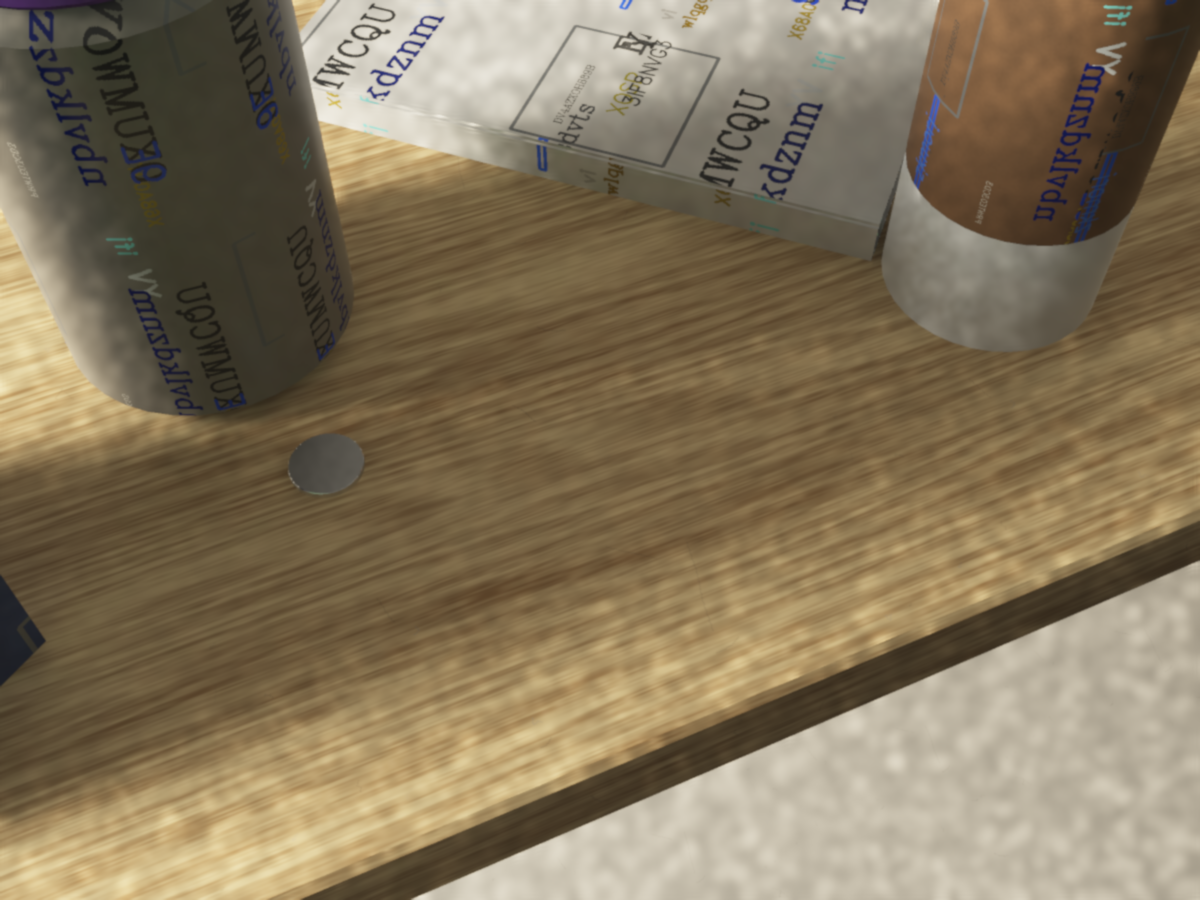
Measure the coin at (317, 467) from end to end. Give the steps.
Real size ≈ 1.9 cm
Edges: (290, 477), (362, 453)
Size in the image = √((362 − 290)² + (477 − 453)²) = 76 px
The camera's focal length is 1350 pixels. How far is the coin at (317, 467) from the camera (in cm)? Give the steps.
Distance from the camera = focal length × real size / size in the image = 1350 × 1.9 / 76 = 33.8 cm
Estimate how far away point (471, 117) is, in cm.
40.6
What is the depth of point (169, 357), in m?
0.330
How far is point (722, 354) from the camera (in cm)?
36.7
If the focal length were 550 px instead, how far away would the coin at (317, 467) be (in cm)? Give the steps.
Distance from the camera = focal length × real size / size in the image = 550 × 1.9 / 76 = 13.8 cm
